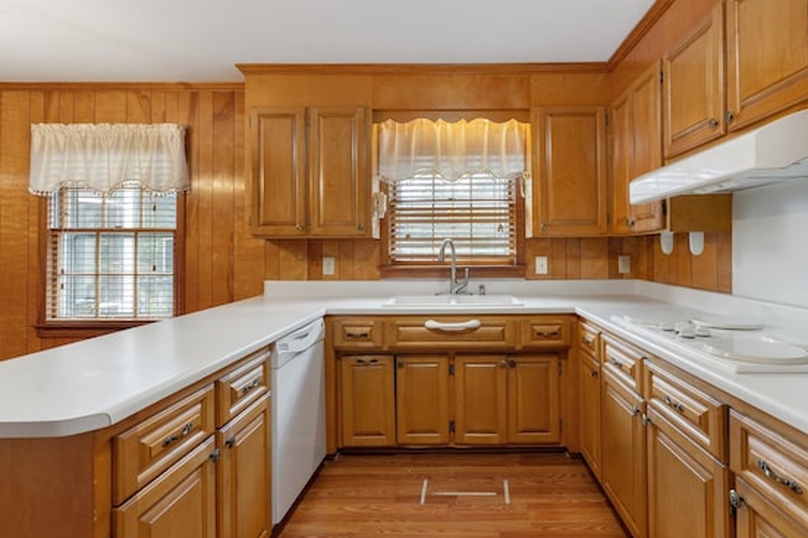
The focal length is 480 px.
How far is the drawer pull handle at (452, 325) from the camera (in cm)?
263.5
